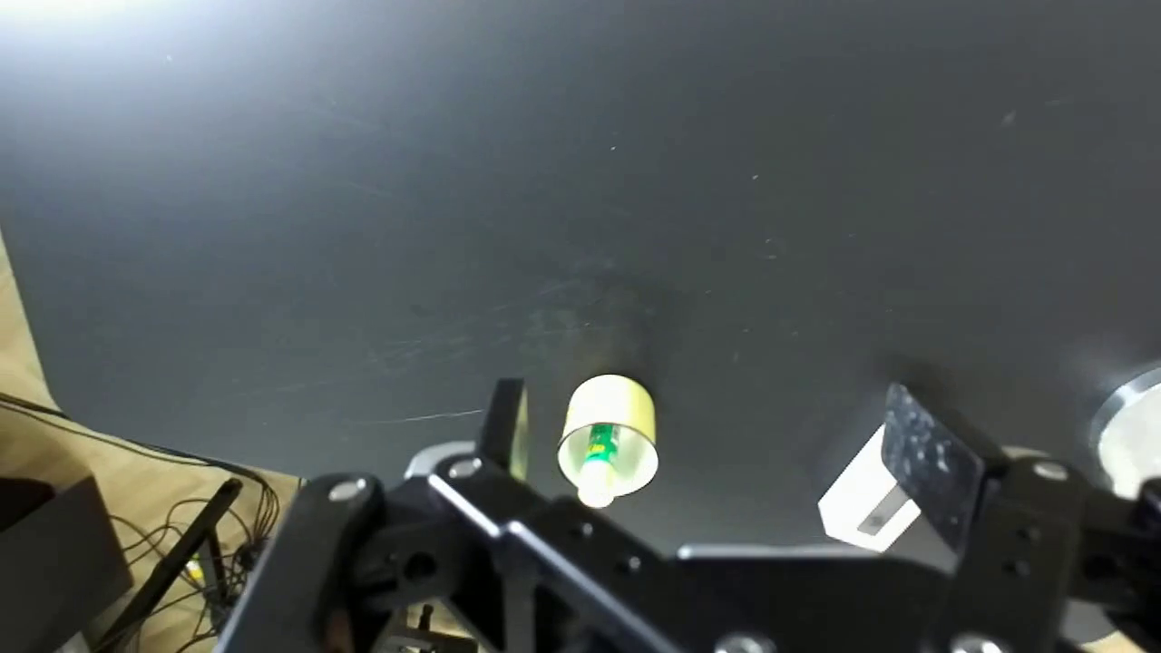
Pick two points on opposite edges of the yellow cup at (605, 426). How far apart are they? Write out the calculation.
True size ≈ 12.6 cm
Endpoints: (603, 375), (609, 504)
Size in pixels = √((609 - 603)² + (504 - 375)²) = 129 px
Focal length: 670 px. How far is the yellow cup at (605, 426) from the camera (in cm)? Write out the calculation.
Depth = focal length · true size / size in pixels = 670 · 12.6 / 129 = 65.4 cm
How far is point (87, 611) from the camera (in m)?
1.96
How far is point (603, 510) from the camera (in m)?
0.78
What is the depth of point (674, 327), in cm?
64.0
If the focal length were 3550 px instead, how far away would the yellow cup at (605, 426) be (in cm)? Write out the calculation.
Depth = focal length · true size / size in pixels = 3550 · 12.6 / 129 = 346.7 cm
